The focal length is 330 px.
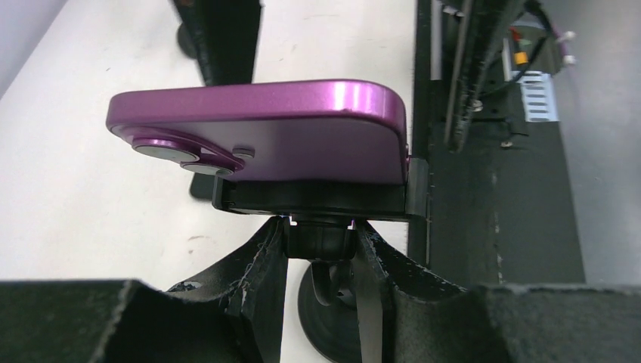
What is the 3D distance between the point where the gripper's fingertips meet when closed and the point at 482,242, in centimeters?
21.3

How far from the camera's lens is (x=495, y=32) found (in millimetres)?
92

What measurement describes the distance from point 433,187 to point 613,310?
1.025 ft

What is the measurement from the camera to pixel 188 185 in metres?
0.402

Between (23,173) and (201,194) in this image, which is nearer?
(201,194)

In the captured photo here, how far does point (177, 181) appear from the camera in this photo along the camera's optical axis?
40.8cm

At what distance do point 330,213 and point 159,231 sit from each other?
34.5 cm

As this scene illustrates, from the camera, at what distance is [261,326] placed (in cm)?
8.6

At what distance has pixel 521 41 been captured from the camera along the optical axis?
0.386m

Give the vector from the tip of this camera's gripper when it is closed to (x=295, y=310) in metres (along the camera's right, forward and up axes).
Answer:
(-0.026, 0.162, -0.101)

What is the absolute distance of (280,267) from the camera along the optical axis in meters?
0.119

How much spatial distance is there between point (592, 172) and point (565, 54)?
0.463 ft

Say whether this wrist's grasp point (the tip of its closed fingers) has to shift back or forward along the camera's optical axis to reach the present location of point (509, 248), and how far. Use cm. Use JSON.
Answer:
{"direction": "forward", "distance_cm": 14.3}

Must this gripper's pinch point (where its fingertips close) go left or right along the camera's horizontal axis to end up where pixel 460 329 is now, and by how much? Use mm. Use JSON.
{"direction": "right", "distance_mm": 19}

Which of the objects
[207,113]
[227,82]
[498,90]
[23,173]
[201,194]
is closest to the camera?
[207,113]

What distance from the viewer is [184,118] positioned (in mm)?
63

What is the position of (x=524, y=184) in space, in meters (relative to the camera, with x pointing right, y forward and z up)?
(0.191, 0.312, 0.000)

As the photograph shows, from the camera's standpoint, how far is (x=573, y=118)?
33.2cm

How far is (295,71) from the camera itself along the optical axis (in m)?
0.443

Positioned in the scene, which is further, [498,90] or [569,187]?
[498,90]

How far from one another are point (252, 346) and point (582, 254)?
0.317 metres

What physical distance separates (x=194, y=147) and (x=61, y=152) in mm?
537

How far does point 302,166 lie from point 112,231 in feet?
1.341

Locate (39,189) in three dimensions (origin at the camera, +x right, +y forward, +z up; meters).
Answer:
(-0.401, 0.455, -0.007)

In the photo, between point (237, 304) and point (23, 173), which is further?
point (23, 173)

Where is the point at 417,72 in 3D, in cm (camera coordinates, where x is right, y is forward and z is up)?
(11.3, 39.8, 13.7)

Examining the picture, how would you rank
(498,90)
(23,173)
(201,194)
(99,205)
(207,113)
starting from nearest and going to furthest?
1. (207,113)
2. (498,90)
3. (201,194)
4. (99,205)
5. (23,173)
